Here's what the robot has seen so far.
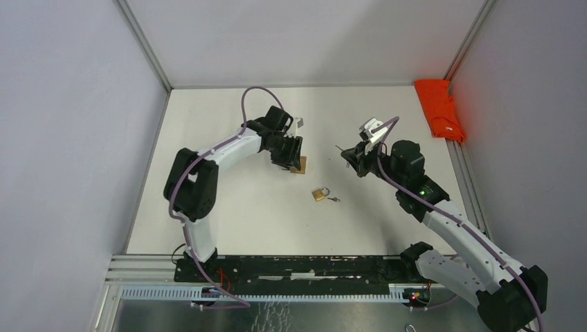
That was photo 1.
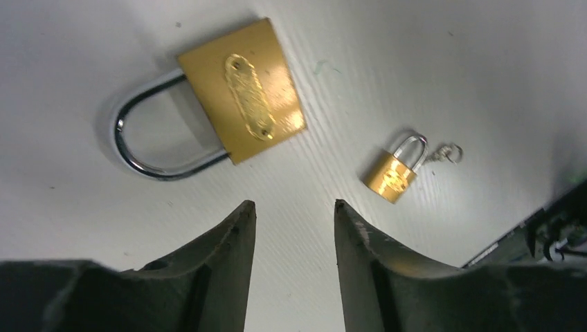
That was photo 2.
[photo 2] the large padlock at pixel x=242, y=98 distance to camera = 0.156 m
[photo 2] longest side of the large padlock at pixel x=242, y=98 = 0.102 m
